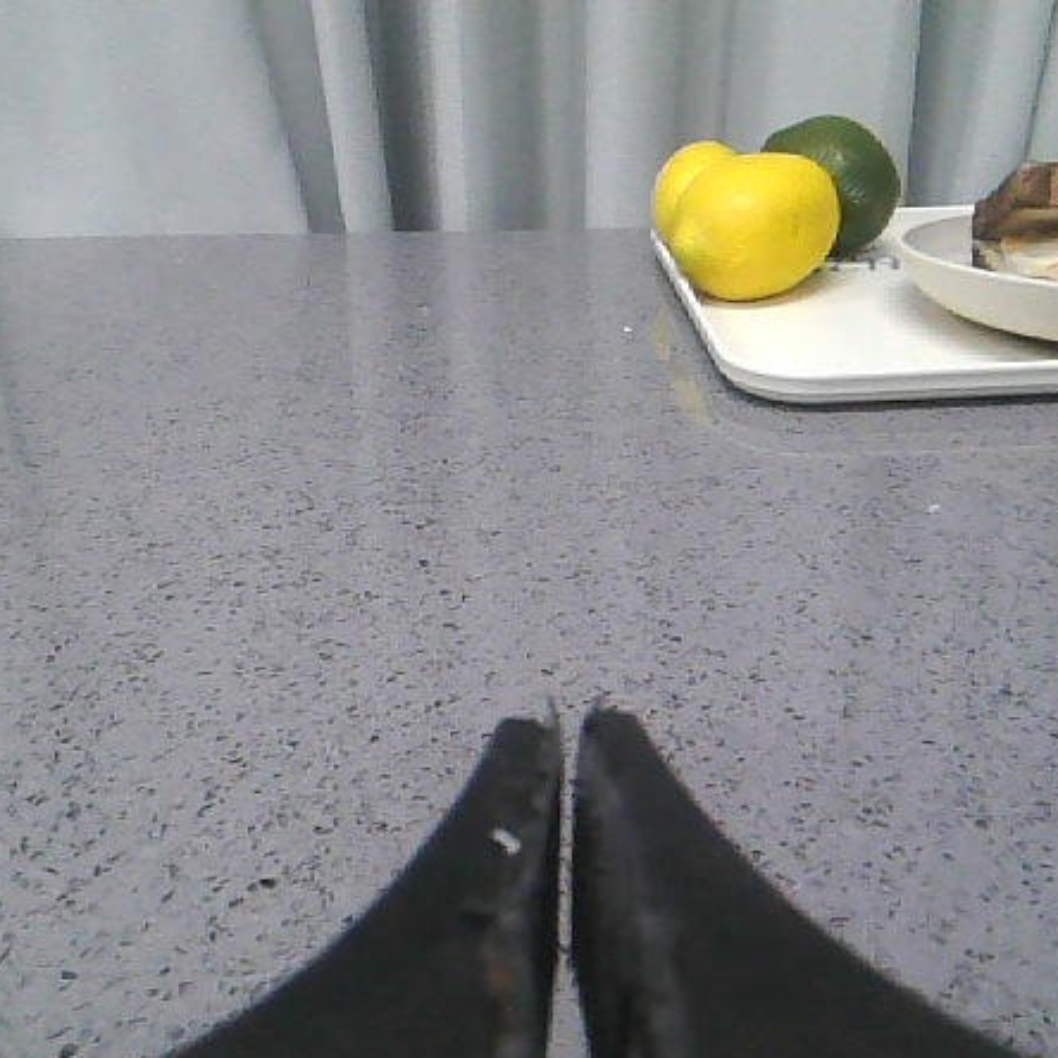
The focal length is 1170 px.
[request] How far should the jaws open to grab the lemon located at 754,225?
A: 0.04m
B: 0.02m
C: 0.14m
D: 0.08m
[reply] D: 0.08m
